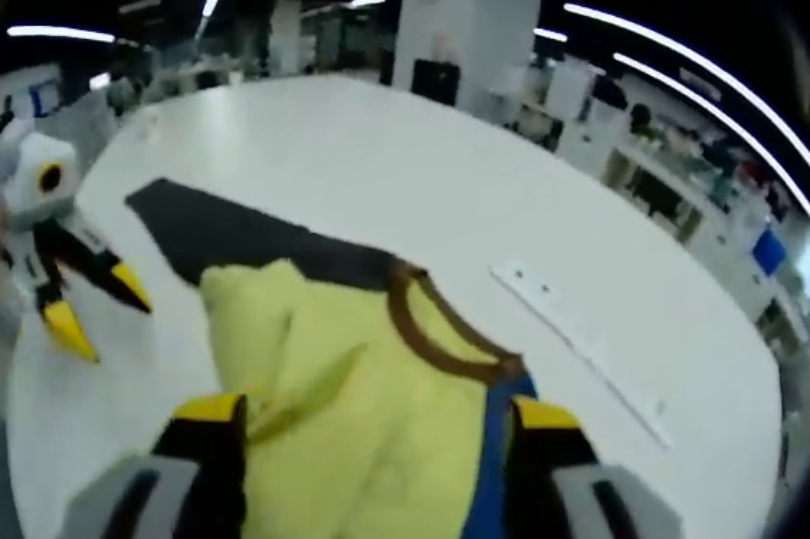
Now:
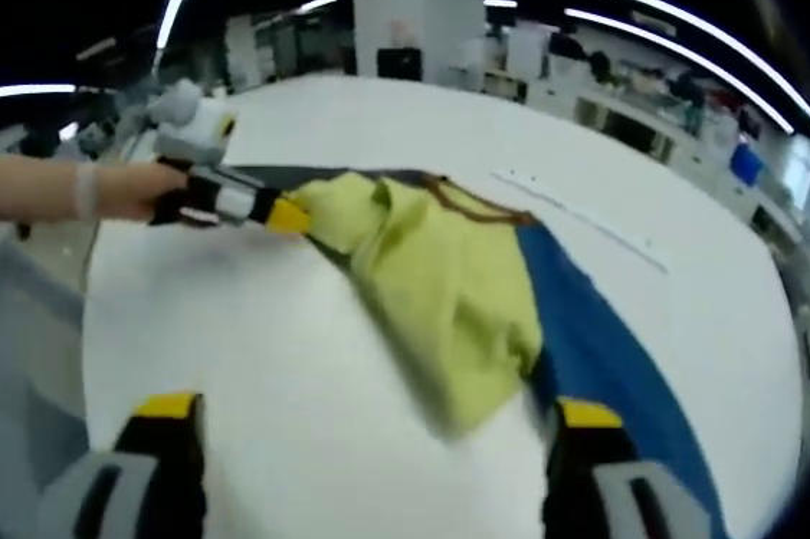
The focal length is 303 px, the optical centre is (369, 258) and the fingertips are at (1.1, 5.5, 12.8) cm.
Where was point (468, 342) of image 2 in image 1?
out of view
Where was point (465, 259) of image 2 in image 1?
[391, 453]
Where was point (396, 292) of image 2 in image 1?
[272, 499]
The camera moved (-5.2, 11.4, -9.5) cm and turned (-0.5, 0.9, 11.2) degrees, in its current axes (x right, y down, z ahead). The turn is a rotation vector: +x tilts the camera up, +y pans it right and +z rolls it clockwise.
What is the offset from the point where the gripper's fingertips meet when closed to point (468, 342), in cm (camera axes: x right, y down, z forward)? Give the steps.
In image 1: out of view, so can't triangulate
Depth by eye ≈ 19.0 cm
Right of the camera ≈ 6.6 cm
Down from the camera ≈ 5.6 cm
Offset = (right, down, depth) - fingertips = (6.6, 5.6, 19.0) - (1.1, 5.5, 12.8) = (5.5, 0.1, 6.2) cm
Between the fingers? no
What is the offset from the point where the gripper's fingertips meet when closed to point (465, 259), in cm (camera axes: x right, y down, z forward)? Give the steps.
In image 1: (391, 453)
Lens distortion: too large to triangulate
Depth by eye ≈ 26.5 cm
Right of the camera ≈ 8.7 cm
Down from the camera ≈ 0.0 cm
Offset = (right, down, depth) - fingertips = (8.7, 0.0, 26.5) - (1.1, 5.5, 12.8) = (7.6, -5.5, 13.7) cm
Between the fingers? no
